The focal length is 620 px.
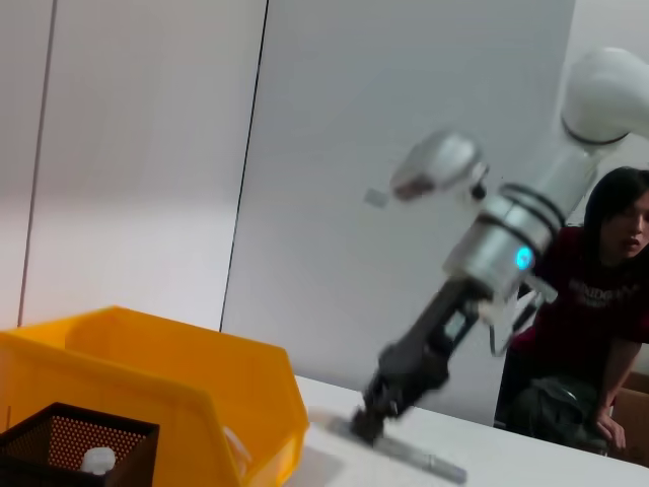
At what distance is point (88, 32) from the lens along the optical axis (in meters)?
0.52

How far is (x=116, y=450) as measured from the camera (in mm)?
387

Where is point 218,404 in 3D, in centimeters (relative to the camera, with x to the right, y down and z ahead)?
(-9.0, 14.4, 56.6)

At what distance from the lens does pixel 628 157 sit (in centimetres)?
219.4

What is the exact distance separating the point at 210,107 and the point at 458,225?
35.0 cm

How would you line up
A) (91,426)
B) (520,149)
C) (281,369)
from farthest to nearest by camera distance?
(520,149)
(281,369)
(91,426)

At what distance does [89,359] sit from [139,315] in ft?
0.45

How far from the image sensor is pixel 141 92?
0.61 m

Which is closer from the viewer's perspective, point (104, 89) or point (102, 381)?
point (102, 381)

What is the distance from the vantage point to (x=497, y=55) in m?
0.79

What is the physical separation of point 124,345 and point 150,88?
25.4cm

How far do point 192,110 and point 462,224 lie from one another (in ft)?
1.22

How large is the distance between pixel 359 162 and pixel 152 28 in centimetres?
33.2

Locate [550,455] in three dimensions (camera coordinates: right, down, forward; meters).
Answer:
(0.274, 0.246, 0.735)

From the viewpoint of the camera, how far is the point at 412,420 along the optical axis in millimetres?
773

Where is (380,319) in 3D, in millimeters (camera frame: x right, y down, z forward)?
(87, 100, 847)

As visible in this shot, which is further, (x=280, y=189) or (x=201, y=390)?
(x=280, y=189)

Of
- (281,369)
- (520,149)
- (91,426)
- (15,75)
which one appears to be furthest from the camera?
(520,149)

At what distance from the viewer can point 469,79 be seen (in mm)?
796

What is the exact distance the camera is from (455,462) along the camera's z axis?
2.206 feet

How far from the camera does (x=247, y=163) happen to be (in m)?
0.87

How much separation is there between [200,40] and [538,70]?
41.6 cm

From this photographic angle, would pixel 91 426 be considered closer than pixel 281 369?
Yes
